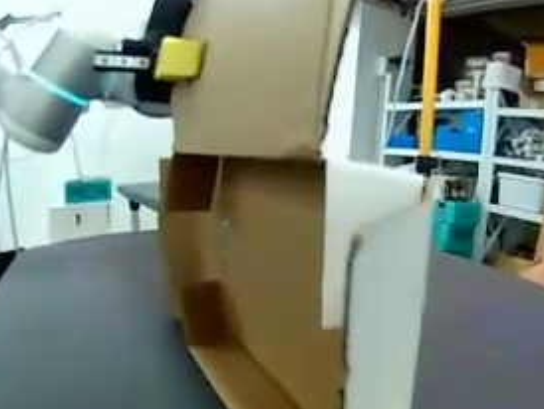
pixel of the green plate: not in view
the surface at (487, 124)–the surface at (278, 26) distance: 3.0 m
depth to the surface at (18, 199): 2.6 m
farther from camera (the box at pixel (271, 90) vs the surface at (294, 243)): the surface at (294, 243)
